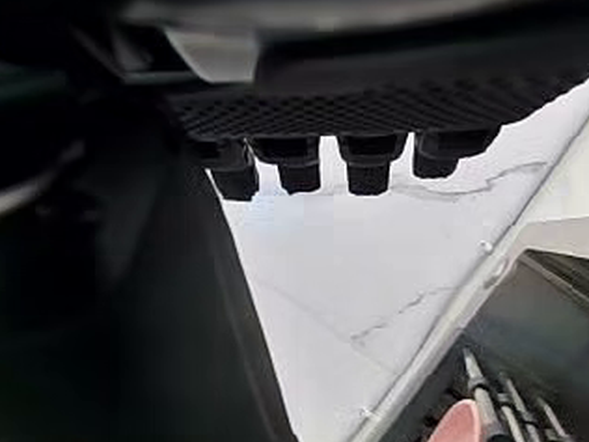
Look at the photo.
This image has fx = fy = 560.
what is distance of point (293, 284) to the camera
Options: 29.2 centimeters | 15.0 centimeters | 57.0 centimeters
57.0 centimeters
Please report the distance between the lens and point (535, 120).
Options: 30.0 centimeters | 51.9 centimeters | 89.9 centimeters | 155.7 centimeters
51.9 centimeters
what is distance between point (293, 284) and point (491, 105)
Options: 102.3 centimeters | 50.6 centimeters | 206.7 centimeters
50.6 centimeters
